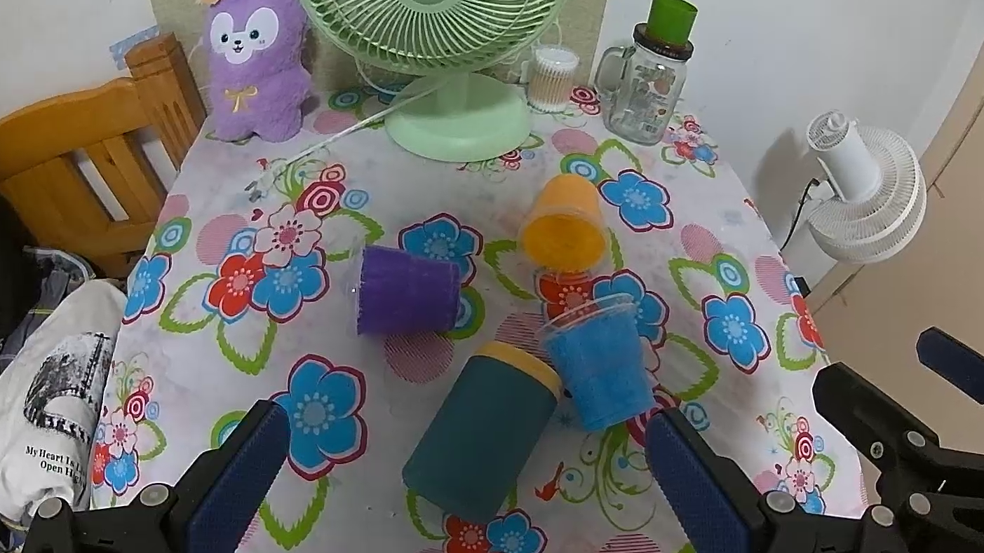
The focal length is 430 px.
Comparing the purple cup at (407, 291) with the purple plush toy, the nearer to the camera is the purple cup.
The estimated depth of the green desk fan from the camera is 272mm.
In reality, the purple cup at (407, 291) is 71mm wide.
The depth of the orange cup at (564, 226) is 338mm.
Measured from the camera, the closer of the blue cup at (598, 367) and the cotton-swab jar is the blue cup.
